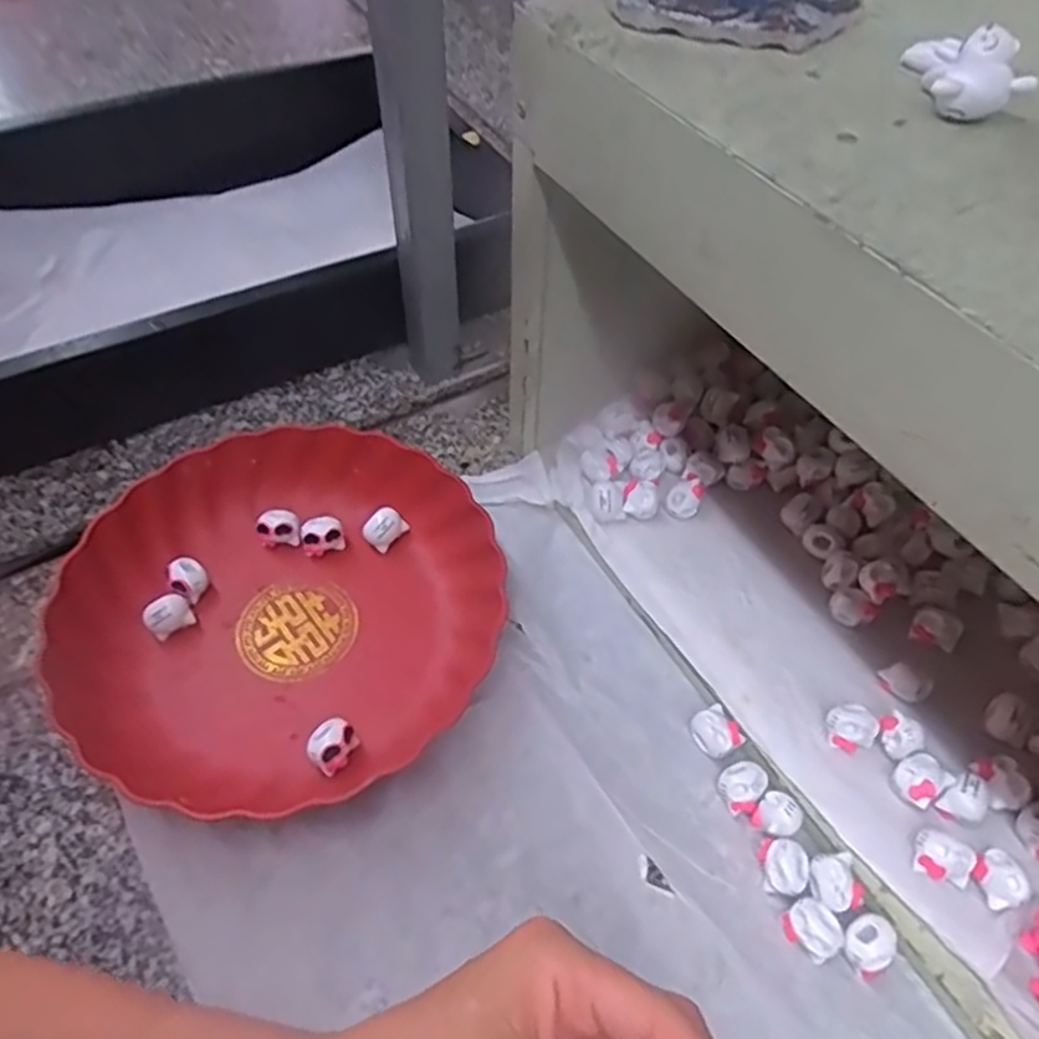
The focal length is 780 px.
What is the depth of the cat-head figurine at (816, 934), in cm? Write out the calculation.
Edges: (791, 906), (838, 952)
Actual size ≈ 3.2 cm
Size in pixels = √((838 − 791)² + (952 − 906)²) = 66 px
Distance = focal length × actual size / size in pixels = 780 × 3.2 / 66 = 37.8 cm
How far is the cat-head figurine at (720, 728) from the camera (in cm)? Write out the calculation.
Edges: (699, 711), (730, 754)
Actual size ≈ 2.9 cm
Size in pixels = √((730 − 699)² + (754 − 711)²) = 53 px
Distance = focal length × actual size / size in pixels = 780 × 2.9 / 53 = 42.7 cm
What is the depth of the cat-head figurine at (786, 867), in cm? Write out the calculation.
Edges: (783, 837), (783, 895)
Actual size ≈ 2.9 cm
Size in pixels = 895 − 837 = 58 px
Distance = focal length × actual size / size in pixels = 780 × 2.9 / 58 = 39.0 cm
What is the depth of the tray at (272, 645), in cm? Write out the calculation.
Edges: (42, 622), (505, 622)
Actual size ≈ 27.2 cm
Size in pixels = 505 − 42 = 463 px
Distance = focal length × actual size / size in pixels = 780 × 27.2 / 463 = 45.8 cm
